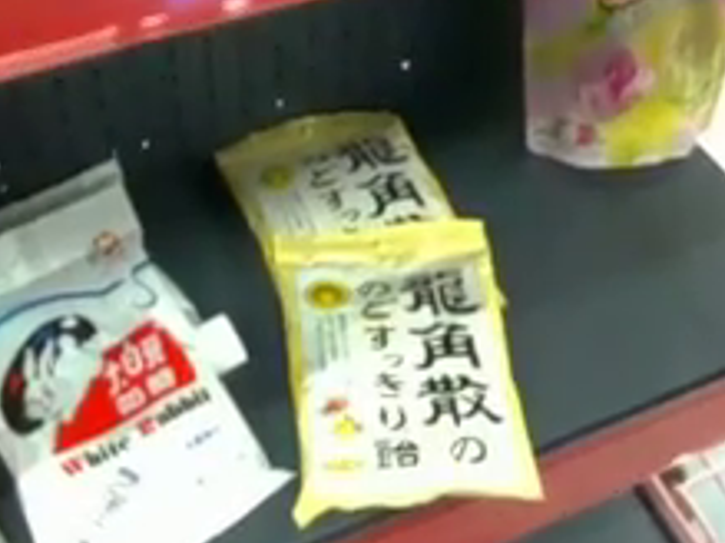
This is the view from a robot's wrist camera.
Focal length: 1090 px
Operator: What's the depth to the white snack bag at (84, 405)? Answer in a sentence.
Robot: The depth at the white snack bag at (84, 405) is 23 inches.
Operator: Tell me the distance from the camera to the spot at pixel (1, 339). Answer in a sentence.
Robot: The range from the camera to the spot at pixel (1, 339) is 23 inches.
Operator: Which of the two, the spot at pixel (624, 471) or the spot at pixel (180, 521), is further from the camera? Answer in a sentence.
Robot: For the spot at pixel (624, 471) versus the spot at pixel (180, 521), the deeper object is the spot at pixel (624, 471).
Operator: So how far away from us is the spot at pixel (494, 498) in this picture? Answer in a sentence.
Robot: From where the picture was taken, the spot at pixel (494, 498) is about 24 inches away.
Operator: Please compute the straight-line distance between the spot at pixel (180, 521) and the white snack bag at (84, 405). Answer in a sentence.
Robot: Measured point to point, the spot at pixel (180, 521) and the white snack bag at (84, 405) are 3 inches apart.
